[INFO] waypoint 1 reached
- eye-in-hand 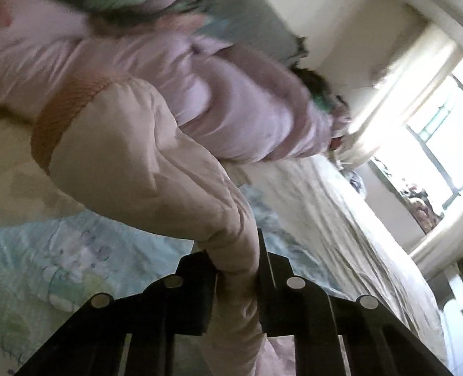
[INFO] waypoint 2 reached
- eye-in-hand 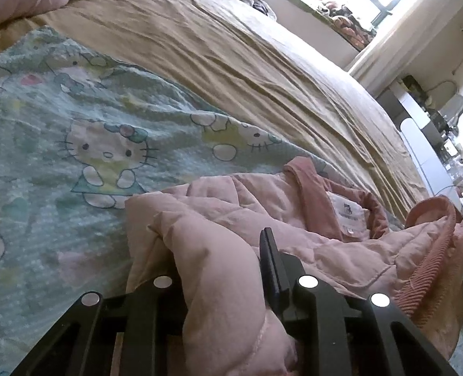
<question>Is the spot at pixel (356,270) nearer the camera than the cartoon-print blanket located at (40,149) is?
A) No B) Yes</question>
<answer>B</answer>
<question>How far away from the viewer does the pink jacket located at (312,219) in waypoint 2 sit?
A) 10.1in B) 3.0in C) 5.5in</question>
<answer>A</answer>
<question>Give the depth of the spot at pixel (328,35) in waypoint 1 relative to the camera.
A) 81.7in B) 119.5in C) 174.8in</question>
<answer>A</answer>
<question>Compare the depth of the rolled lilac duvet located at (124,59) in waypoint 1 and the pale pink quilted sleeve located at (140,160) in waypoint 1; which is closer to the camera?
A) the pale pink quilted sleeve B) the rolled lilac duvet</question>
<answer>A</answer>
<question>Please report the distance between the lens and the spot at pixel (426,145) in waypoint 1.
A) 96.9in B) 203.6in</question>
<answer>A</answer>
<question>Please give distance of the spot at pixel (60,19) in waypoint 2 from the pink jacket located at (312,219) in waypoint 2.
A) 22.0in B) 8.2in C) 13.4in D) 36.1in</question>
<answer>A</answer>
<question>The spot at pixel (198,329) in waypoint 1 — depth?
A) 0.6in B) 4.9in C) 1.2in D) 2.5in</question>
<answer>D</answer>
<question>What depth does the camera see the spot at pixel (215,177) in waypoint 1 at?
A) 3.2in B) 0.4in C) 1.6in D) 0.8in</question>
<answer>A</answer>
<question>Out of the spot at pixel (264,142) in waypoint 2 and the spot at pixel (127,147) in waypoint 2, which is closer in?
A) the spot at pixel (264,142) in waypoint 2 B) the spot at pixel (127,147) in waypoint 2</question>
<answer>B</answer>
